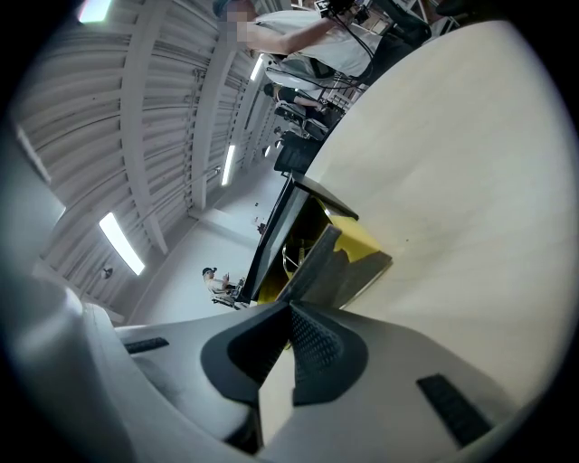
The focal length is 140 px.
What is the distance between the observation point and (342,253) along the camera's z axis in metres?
0.101

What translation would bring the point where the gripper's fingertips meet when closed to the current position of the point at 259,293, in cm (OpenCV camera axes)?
(-4.0, 4.3, 9.4)

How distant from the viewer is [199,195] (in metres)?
3.101

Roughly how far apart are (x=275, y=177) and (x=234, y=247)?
9.281ft

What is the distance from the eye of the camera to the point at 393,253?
8.6 centimetres

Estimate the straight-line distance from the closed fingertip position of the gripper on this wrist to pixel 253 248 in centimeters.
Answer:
378.4

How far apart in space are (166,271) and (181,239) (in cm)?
87.7

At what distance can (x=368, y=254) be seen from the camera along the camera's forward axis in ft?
0.338

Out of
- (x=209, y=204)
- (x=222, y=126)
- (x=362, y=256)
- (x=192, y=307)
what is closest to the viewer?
(x=362, y=256)

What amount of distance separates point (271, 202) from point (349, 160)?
451.4 cm

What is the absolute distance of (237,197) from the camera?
4.212 meters

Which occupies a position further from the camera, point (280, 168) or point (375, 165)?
point (280, 168)

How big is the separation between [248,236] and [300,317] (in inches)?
145.17

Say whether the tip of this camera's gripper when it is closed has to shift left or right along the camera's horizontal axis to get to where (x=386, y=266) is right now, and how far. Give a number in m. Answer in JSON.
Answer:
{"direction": "right", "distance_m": 0.094}

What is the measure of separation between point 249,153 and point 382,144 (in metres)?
4.941

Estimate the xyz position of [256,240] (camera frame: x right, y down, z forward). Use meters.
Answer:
(-0.901, 0.235, 3.669)

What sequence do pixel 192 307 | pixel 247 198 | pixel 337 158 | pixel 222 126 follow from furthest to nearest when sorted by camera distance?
pixel 247 198, pixel 222 126, pixel 192 307, pixel 337 158

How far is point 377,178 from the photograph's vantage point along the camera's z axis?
0.436 ft

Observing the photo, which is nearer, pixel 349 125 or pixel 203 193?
pixel 349 125

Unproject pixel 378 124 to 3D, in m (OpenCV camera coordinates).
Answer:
(0.142, -0.172, 0.159)

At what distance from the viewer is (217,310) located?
2357 mm

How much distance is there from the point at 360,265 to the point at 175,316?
10.660 ft

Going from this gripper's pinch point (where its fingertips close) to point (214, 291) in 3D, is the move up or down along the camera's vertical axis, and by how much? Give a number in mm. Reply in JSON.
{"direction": "down", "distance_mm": 961}

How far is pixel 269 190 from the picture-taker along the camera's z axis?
183.72 inches

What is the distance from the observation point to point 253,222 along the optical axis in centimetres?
398.8

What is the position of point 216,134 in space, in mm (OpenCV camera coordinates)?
(-1785, -2421, 2680)

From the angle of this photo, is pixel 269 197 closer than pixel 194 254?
No
